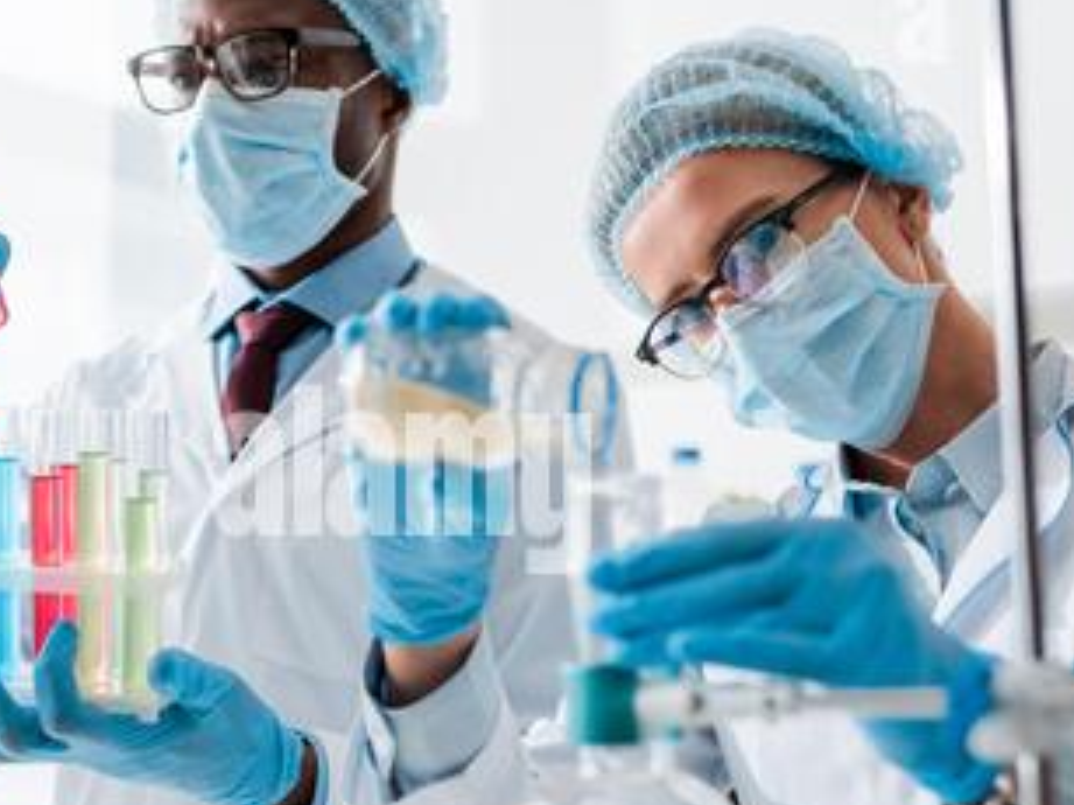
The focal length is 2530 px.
the depth at the spot at (302, 456), in m? -> 1.5 meters
Please verify whether the lens is less than 2 meters from the blue nitrile glove located at (802, 628). Write 1 for yes and 0 for no. -> 1
What's the range from the camera to the spot at (467, 523), in m? -> 1.1 meters
how much further is the spot at (1054, 71) than the spot at (669, 173) from the cam
Answer in m. -> 0.4 meters
What's the camera depth reading for the glass test tube located at (141, 551), in m? -> 1.2 meters
Let me know the depth of the white surgical mask located at (834, 344). Answer in m. -> 1.3 meters
